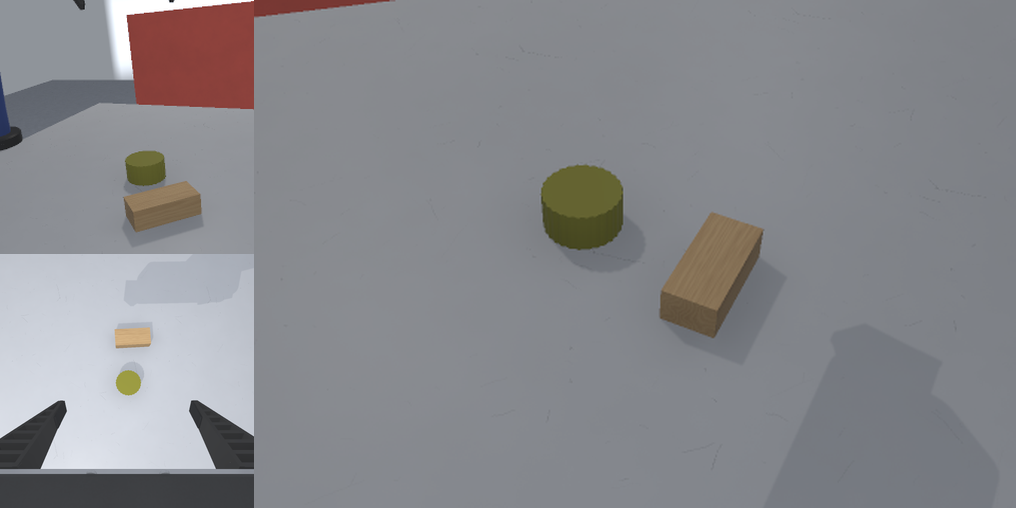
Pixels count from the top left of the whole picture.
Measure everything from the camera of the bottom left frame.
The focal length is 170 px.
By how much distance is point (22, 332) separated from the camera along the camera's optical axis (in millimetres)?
367

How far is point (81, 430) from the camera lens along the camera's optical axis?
0.358 m

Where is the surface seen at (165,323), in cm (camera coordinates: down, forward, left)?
(-12.8, 37.9, -8.6)

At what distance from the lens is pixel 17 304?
37.0 cm

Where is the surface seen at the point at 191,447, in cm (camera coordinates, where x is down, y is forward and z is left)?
(14.4, 36.4, -13.8)

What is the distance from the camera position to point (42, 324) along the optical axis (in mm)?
369

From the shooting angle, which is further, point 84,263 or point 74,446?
point 84,263

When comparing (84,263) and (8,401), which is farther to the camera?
(84,263)

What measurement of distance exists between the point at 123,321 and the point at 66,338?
0.432 ft

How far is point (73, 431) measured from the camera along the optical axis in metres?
0.357

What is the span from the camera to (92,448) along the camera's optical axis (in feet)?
1.170

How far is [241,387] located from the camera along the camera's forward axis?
37.6 centimetres

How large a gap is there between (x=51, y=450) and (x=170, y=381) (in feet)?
0.956

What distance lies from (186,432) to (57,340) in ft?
1.122

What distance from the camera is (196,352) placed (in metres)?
0.378

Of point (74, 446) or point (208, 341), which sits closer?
point (74, 446)

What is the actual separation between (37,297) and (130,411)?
32.2cm
